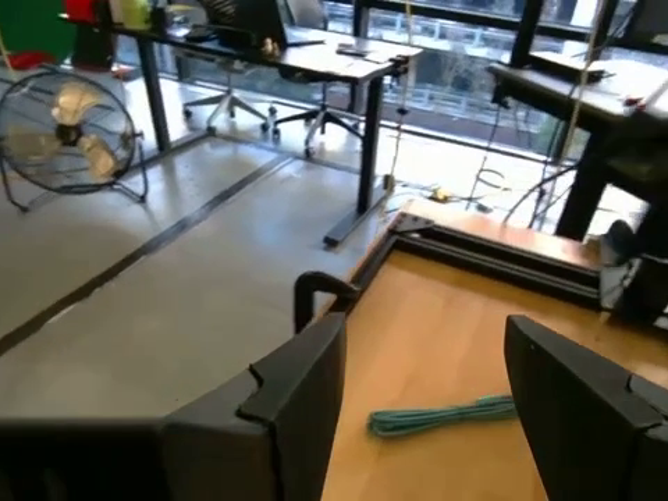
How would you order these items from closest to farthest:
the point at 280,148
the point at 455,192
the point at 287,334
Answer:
the point at 287,334 < the point at 455,192 < the point at 280,148

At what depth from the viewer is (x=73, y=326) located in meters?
1.699

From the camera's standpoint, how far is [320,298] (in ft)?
1.980

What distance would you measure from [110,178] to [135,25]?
2.425ft

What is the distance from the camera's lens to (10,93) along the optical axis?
2199mm

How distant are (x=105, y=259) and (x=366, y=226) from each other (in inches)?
47.01

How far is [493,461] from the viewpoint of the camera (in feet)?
1.334

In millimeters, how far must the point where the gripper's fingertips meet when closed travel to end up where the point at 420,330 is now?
455

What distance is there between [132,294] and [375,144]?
1266 mm

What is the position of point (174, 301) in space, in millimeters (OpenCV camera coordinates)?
(-614, 199, 1826)

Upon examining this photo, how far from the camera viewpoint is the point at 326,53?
201.4 centimetres

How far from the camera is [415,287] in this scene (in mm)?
616

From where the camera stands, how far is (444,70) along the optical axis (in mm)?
3306

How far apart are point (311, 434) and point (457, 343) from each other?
1.597 ft

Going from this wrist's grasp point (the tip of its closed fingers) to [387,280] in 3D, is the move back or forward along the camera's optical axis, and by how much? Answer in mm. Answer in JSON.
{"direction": "forward", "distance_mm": 518}

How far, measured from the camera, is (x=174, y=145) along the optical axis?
3.034 meters

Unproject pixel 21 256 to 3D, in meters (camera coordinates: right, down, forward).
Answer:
(-1.295, 0.027, 2.016)

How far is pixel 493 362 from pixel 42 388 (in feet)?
4.854

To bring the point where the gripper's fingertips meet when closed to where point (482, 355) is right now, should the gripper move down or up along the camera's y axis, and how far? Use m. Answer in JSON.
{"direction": "down", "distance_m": 0.104}

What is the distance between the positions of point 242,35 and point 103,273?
1160 millimetres

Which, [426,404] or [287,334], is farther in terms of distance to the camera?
[287,334]

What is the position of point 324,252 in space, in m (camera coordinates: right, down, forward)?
(-0.036, 0.010, 2.132)

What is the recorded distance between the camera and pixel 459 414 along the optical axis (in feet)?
1.446

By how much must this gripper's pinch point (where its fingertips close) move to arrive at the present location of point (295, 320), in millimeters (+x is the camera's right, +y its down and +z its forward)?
(-72, 74, 506)

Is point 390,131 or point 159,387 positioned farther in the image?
point 390,131

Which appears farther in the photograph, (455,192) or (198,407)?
(455,192)

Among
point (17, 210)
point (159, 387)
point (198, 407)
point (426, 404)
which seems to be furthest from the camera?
point (17, 210)
